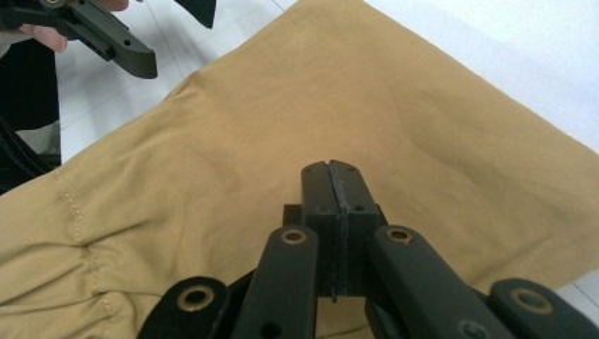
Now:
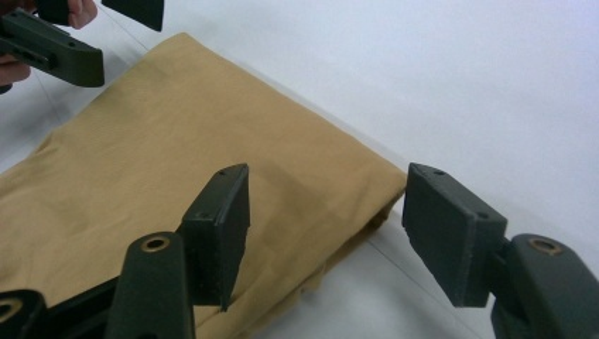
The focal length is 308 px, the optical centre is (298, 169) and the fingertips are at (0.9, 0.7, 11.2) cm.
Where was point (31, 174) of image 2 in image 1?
[176, 116]
